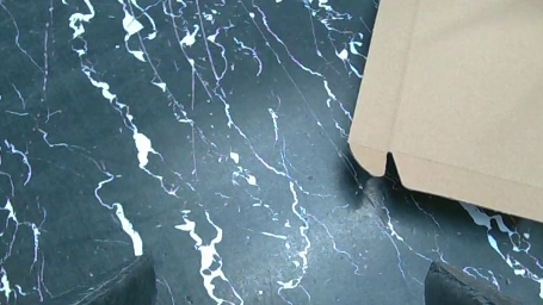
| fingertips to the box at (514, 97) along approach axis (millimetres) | 204 |
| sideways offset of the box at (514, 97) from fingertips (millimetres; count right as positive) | 162 |
